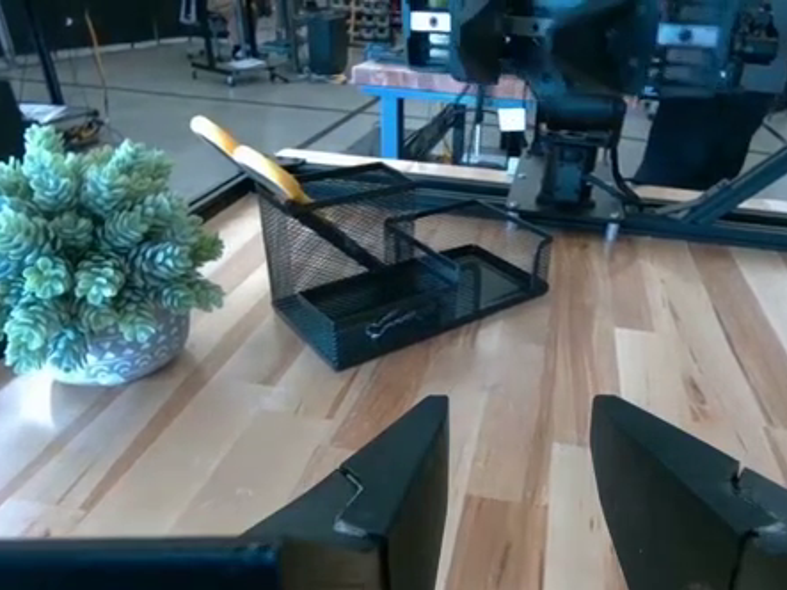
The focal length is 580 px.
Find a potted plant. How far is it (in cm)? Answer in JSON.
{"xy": [57, 249], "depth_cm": 28.6}
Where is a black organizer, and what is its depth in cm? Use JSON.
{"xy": [393, 269], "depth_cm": 45.9}
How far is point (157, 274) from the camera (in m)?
0.310
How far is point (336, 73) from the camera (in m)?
4.897
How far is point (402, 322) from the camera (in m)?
0.409
